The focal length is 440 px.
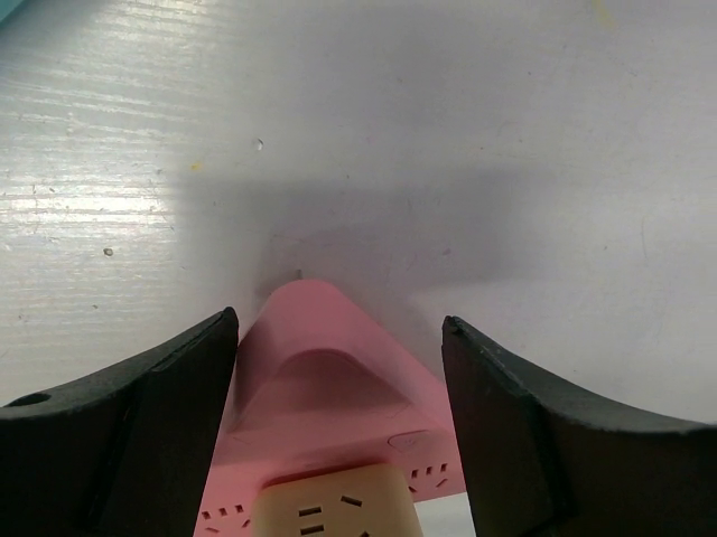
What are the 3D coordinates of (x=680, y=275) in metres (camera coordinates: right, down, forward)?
(0.151, 0.002, 0.202)

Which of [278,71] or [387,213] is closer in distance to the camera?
[278,71]

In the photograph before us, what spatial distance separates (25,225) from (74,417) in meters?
0.11

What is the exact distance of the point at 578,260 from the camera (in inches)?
7.38

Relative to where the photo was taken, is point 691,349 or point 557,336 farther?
point 691,349

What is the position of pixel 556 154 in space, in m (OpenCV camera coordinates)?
(0.075, -0.044, 0.163)

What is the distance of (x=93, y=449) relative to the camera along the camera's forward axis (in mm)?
70

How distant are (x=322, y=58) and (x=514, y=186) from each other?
0.276 ft

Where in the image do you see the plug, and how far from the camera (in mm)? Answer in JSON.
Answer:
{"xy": [336, 506], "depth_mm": 148}

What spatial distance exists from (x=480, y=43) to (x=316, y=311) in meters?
0.10

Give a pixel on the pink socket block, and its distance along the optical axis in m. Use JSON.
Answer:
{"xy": [325, 380], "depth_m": 0.131}

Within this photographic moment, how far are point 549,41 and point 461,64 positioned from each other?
31mm

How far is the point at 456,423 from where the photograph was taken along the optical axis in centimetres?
12.8

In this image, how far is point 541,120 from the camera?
0.511 ft

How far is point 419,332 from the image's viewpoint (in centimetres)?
19.0

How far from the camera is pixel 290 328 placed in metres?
0.13

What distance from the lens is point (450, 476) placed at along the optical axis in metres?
0.18

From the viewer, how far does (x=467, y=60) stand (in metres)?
0.14
